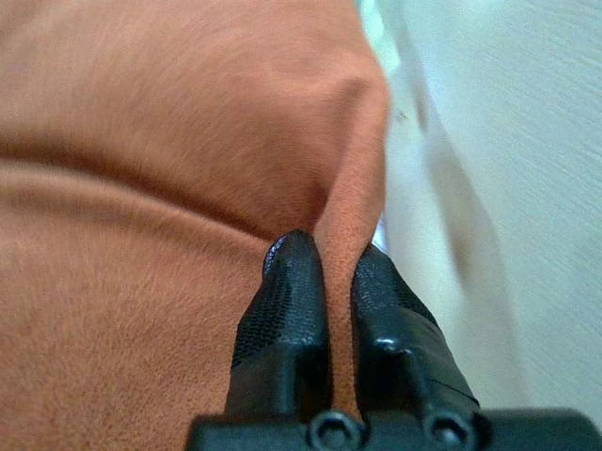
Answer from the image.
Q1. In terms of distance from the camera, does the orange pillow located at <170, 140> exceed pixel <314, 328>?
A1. Yes.

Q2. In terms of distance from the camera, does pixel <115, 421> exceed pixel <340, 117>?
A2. No.

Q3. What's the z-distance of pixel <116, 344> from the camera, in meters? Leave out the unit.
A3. 0.083

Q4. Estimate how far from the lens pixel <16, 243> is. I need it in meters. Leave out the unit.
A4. 0.090

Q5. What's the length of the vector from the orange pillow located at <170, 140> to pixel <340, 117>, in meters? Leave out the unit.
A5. 0.043

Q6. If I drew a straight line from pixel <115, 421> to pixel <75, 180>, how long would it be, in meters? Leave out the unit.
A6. 0.056

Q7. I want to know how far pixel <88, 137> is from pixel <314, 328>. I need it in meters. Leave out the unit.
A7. 0.075

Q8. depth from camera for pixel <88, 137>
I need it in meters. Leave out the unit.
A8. 0.095

